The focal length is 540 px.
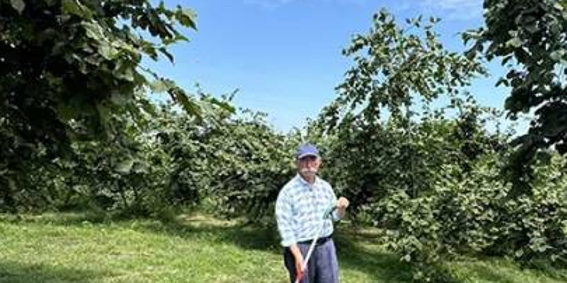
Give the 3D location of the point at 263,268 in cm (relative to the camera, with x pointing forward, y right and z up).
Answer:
(829, -29, -195)

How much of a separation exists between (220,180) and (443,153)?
16.4 feet

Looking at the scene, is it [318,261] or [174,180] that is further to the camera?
[174,180]

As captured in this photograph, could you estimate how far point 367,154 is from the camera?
1093cm

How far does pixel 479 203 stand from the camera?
7.65m

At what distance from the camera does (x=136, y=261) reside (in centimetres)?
823

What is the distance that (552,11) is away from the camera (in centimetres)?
431

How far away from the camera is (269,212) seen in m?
11.3

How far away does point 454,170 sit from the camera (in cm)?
858

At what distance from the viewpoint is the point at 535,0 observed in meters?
4.38

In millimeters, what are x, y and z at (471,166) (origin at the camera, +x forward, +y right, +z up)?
(9735, 3456, -451)

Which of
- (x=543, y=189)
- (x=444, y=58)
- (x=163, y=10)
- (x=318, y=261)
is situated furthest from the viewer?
(x=444, y=58)

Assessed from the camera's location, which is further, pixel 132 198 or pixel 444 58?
pixel 132 198

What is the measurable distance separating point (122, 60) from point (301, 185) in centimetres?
218

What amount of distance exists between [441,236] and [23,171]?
18.0 feet

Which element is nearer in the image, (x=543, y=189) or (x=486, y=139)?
(x=543, y=189)

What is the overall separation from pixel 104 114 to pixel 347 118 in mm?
8204

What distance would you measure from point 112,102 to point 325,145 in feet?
28.1

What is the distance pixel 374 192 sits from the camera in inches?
420

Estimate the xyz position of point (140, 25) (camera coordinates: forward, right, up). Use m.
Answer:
(3.87, -0.96, 0.78)

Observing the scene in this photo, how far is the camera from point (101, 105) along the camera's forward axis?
3229mm

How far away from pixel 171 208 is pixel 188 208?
1.73ft

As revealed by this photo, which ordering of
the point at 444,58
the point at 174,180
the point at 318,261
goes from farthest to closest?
1. the point at 174,180
2. the point at 444,58
3. the point at 318,261
